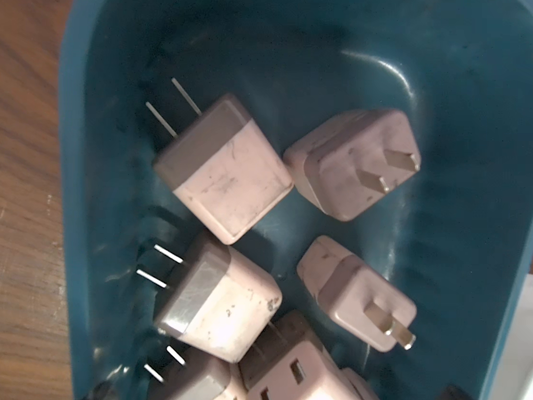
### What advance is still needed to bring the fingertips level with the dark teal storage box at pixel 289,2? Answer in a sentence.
The approach-axis offset between the TCP and the dark teal storage box at pixel 289,2 is 7.6 cm.

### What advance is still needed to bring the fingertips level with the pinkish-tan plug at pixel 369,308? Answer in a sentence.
The approach-axis offset between the TCP and the pinkish-tan plug at pixel 369,308 is 3.5 cm.

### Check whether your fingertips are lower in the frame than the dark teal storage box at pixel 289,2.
Yes.

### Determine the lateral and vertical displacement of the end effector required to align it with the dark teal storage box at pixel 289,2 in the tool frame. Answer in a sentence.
To line the gripper up with the dark teal storage box at pixel 289,2 in its own frame, it should move 0.7 cm to the right and 9.3 cm up.

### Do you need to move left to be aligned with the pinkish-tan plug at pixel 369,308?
no

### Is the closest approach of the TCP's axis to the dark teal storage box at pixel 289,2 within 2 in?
no

